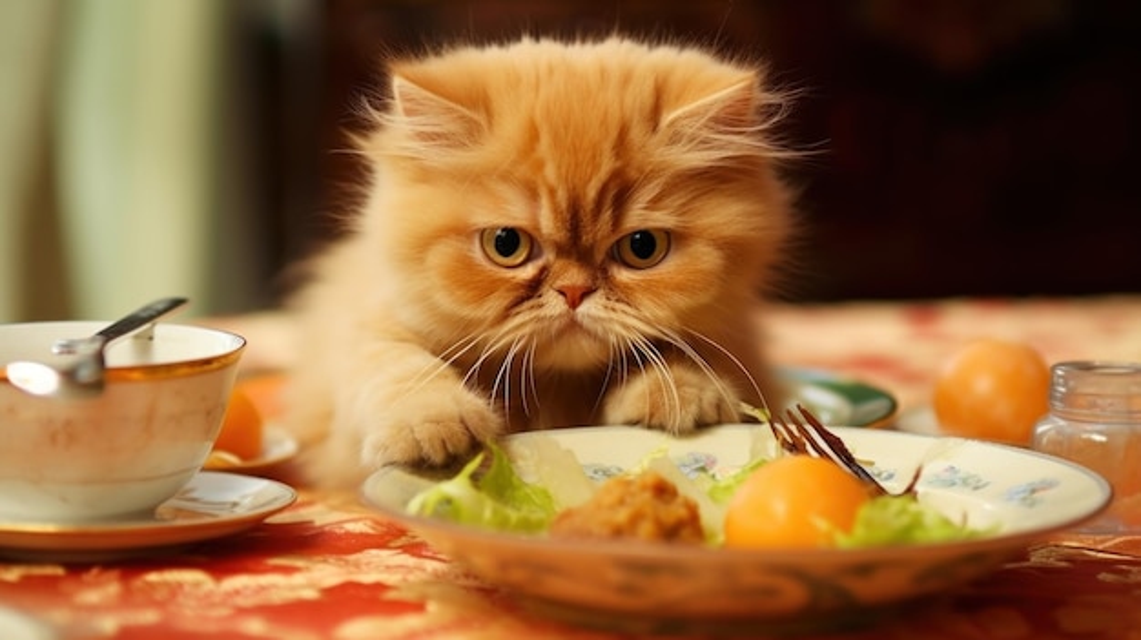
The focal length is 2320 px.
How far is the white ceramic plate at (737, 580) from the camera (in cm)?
47.8
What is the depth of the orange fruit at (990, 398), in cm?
67.4
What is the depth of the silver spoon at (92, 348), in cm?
52.0
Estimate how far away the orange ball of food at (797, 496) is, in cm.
50.5
